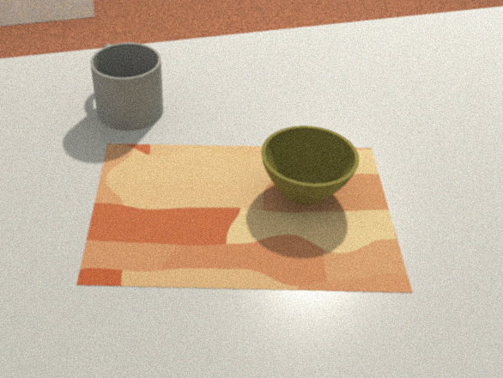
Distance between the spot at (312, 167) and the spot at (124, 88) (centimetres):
24.1
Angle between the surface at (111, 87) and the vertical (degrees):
0
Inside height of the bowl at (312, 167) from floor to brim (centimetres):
4.7
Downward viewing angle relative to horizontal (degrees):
42
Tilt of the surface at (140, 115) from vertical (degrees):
0
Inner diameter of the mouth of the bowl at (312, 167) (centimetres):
9.5
